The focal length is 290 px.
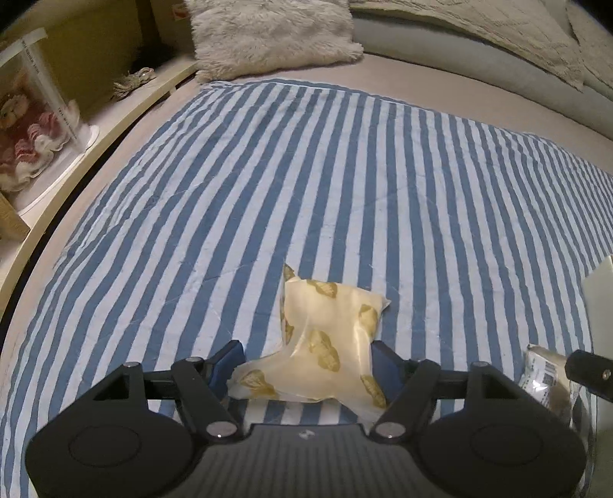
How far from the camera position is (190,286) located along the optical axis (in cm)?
18.5

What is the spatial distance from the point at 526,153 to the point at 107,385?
1.554ft

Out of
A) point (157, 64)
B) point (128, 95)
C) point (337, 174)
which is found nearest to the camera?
point (337, 174)

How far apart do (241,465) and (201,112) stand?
365 mm

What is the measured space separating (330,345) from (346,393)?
0.024m

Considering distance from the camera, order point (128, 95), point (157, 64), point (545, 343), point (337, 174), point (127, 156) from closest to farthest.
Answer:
1. point (545, 343)
2. point (337, 174)
3. point (127, 156)
4. point (128, 95)
5. point (157, 64)

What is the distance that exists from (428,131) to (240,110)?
0.231 meters

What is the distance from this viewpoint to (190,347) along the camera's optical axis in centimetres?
16.4

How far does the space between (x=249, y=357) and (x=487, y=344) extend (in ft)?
0.533

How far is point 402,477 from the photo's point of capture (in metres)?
0.045

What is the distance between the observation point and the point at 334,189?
24.6cm

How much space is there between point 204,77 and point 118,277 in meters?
0.422

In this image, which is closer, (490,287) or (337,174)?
(490,287)

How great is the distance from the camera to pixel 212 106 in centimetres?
29.9

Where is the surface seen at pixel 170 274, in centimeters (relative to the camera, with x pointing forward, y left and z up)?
(18.9, 9.6, 0.4)

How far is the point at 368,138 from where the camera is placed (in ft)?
0.948

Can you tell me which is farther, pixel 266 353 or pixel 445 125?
pixel 445 125

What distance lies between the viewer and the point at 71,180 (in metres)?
0.253

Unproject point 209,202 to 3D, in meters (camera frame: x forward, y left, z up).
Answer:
(0.225, 0.080, 0.065)

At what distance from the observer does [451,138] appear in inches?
11.36

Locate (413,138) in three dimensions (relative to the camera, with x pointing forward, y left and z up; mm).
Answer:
(289, -126, 165)

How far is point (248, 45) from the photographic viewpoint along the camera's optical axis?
1.186 ft

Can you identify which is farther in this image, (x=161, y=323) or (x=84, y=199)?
(x=84, y=199)
